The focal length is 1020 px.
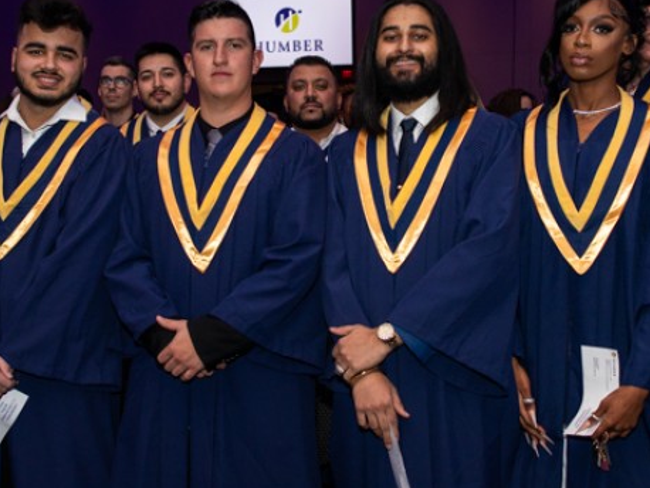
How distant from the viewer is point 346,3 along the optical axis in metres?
12.3

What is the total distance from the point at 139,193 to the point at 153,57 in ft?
7.38

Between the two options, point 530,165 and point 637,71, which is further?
point 637,71

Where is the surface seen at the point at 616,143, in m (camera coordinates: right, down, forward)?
(0.87, -0.30, 3.00)

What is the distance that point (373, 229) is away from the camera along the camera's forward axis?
3008 mm

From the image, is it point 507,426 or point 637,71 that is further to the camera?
point 637,71

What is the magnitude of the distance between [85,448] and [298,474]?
0.68m

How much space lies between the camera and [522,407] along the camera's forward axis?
2993mm

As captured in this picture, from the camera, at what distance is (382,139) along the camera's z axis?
10.4 feet

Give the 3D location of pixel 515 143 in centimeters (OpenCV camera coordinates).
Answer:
(58, -31, 309)

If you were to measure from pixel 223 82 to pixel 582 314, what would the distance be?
132 centimetres

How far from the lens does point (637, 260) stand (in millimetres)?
2946

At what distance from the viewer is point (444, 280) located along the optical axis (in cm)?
283

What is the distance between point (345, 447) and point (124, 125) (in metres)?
3.28

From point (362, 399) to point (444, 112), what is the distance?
0.92 metres

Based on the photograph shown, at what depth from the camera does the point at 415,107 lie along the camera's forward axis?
314 cm

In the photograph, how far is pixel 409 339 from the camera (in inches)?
110

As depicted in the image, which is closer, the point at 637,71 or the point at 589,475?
the point at 589,475

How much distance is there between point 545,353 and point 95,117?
172 centimetres

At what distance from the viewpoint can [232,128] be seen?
128 inches

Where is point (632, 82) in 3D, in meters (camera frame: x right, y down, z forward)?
(1.21, -0.63, 3.97)
